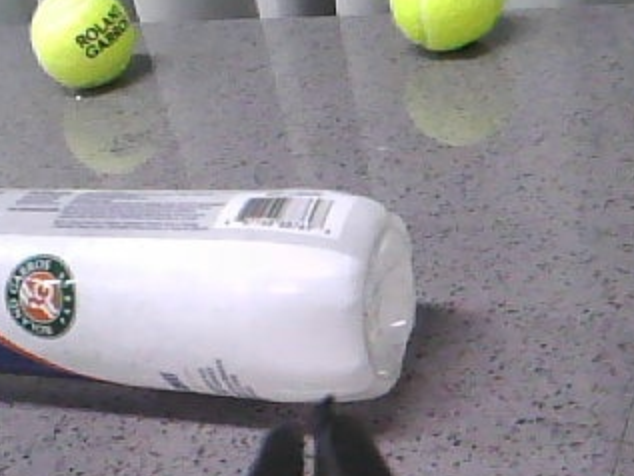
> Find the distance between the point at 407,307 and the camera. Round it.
Approximately 0.35m
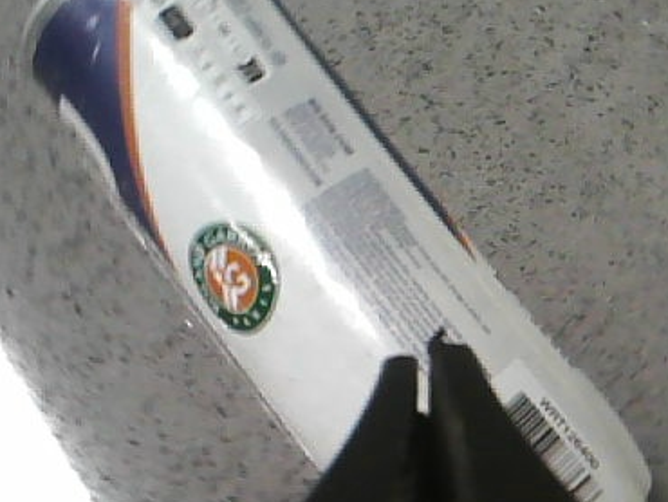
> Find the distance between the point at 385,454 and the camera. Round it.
Approximately 0.09m
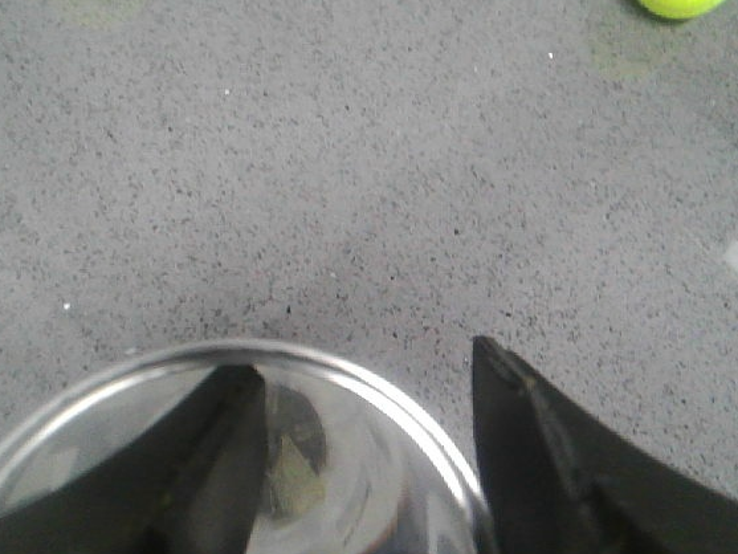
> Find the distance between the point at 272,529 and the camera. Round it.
Approximately 0.28m
